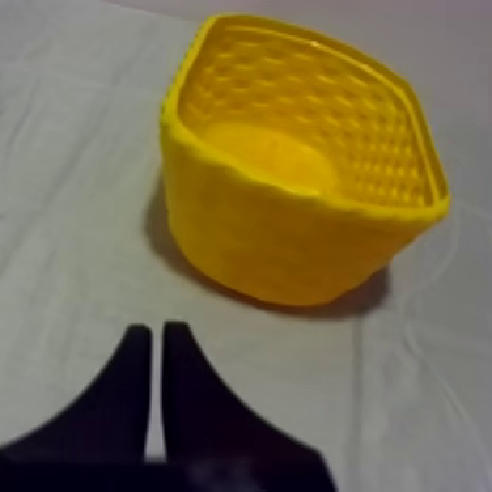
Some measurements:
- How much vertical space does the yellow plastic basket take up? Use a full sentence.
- As it sits, the yellow plastic basket is 108 millimeters tall.
